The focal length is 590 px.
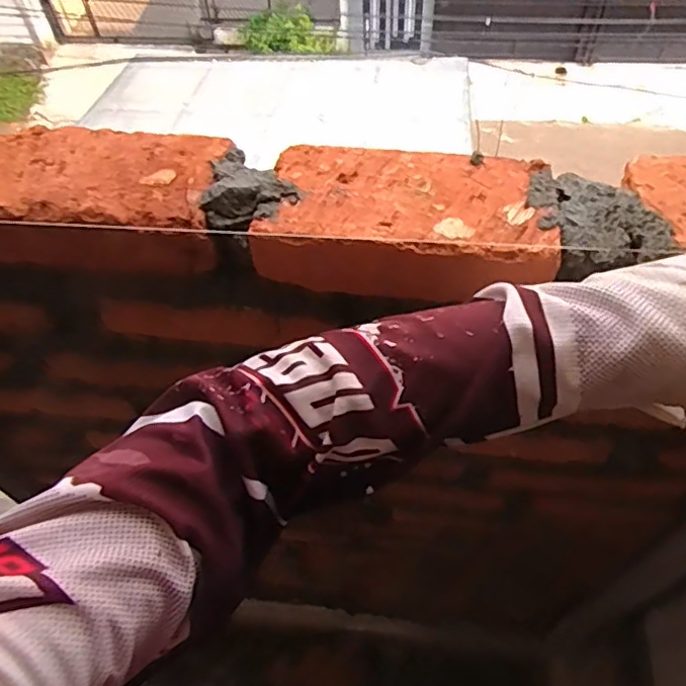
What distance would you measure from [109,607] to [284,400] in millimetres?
111

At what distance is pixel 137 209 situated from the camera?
38.5 centimetres

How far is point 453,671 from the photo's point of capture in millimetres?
1411

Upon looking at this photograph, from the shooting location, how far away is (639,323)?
0.257 metres

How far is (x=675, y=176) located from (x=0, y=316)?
1.694 feet

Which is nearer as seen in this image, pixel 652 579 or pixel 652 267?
pixel 652 267

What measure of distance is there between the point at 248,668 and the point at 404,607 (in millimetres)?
606

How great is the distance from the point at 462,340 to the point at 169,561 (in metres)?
0.162

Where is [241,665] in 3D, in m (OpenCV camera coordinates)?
(-0.248, 0.785, 1.432)

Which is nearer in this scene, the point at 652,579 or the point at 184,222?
the point at 184,222

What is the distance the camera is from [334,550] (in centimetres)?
93.6

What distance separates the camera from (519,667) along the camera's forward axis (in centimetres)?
135.7

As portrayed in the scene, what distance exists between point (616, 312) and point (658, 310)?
1.7cm

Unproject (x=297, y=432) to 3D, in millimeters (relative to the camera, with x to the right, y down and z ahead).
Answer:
(-22, 43, 282)

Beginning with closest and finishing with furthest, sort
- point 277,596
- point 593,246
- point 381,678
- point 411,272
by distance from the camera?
1. point 593,246
2. point 411,272
3. point 277,596
4. point 381,678

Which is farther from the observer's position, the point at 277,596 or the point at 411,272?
the point at 277,596

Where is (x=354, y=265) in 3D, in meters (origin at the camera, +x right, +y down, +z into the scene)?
(0.008, -0.052, 0.392)

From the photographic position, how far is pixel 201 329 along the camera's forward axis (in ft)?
1.514

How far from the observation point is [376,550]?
88.9 centimetres

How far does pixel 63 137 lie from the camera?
17.18 inches

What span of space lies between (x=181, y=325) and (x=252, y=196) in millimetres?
132

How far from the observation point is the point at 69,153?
42.5 cm

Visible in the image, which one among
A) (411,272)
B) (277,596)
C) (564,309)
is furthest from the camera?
(277,596)
